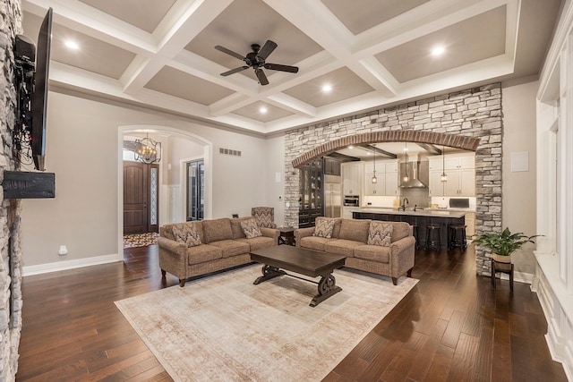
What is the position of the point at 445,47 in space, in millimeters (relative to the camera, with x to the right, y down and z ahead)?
(2242, -2021, 3744)

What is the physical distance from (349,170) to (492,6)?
7.79 metres

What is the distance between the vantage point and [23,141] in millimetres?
2346

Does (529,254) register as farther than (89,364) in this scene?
Yes

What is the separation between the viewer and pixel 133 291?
12.1 feet

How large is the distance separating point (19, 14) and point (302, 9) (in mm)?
2473

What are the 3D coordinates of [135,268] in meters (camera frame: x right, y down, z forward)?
(-2.69, 1.39, 4.74)

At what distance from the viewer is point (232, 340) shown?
8.20 feet

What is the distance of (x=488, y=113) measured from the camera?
4363 mm

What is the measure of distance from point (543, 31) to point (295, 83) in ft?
10.3

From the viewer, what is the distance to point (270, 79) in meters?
4.73

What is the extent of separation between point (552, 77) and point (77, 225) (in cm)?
729

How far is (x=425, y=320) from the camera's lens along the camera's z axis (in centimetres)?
290

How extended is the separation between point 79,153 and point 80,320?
3232mm

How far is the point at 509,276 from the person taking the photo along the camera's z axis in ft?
12.6

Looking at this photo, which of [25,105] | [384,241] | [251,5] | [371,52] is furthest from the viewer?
[384,241]

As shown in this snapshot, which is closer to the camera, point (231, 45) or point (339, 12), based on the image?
point (339, 12)

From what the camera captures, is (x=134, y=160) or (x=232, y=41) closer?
(x=232, y=41)

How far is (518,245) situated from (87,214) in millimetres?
7117

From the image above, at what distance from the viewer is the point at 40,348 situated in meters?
2.37

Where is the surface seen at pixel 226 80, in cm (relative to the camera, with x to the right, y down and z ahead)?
(-102, -190, 453)

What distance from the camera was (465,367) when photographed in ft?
7.02

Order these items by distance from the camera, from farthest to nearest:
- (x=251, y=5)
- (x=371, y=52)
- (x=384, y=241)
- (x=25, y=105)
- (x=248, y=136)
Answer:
(x=248, y=136) > (x=384, y=241) > (x=371, y=52) > (x=251, y=5) > (x=25, y=105)
